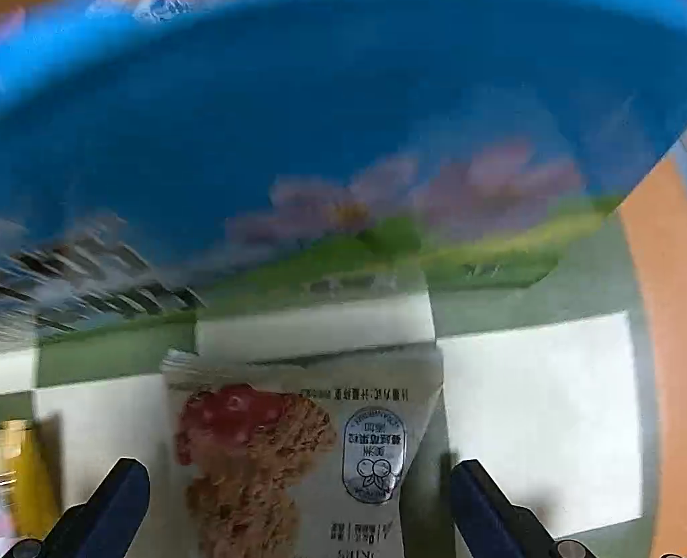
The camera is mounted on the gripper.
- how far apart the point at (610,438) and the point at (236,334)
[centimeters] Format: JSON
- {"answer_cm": 14.8}
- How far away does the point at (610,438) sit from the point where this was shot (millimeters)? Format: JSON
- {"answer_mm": 129}
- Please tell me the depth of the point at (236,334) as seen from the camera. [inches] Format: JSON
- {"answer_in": 5.6}
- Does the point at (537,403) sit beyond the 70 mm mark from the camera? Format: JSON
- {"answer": true}
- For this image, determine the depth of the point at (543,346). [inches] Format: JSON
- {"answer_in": 5.5}
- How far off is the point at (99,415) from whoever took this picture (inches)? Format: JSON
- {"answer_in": 5.3}
